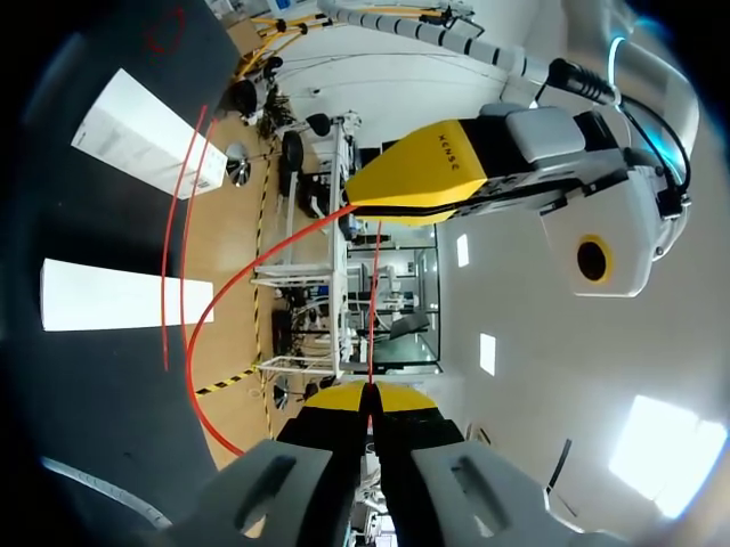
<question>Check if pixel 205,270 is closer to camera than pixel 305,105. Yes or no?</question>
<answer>Yes.</answer>
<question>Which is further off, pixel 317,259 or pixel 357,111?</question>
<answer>Pixel 317,259.</answer>
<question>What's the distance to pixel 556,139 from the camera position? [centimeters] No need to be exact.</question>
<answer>6 cm.</answer>
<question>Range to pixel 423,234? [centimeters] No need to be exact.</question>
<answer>594 cm.</answer>
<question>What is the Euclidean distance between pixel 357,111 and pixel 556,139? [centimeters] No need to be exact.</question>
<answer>321 cm.</answer>
